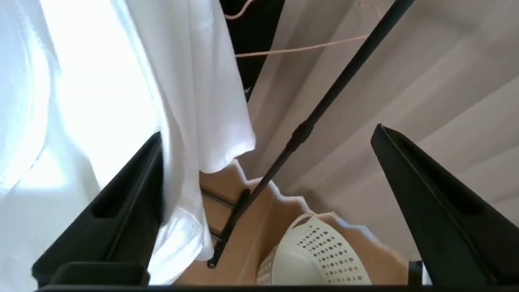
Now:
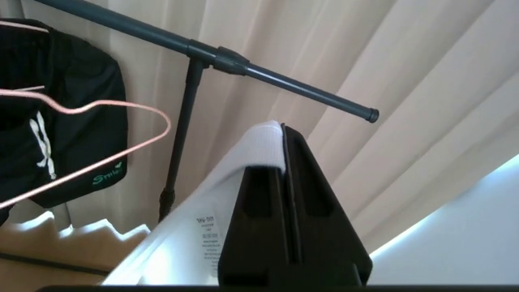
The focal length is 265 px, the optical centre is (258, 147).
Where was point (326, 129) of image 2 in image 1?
[499, 99]
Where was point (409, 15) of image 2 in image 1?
out of view
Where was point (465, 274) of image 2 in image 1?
out of view
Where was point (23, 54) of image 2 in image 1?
out of view
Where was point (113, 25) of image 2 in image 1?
out of view
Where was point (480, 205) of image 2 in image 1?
out of view
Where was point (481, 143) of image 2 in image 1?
out of view
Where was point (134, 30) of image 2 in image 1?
out of view
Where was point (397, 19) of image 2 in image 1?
out of view
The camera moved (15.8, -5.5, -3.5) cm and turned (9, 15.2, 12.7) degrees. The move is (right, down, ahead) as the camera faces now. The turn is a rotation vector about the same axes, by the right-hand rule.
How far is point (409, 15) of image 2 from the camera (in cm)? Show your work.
Same point in image 1: out of view, so can't triangulate
Depth ≈ 58.0 cm
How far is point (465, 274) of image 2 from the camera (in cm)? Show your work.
Same point in image 1: out of view, so can't triangulate
Depth ≈ 86.9 cm
